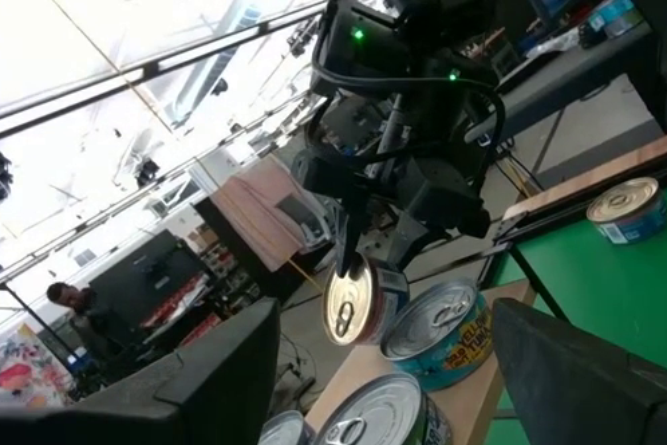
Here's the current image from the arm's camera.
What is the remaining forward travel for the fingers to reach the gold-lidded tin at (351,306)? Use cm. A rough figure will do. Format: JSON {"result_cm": 23}
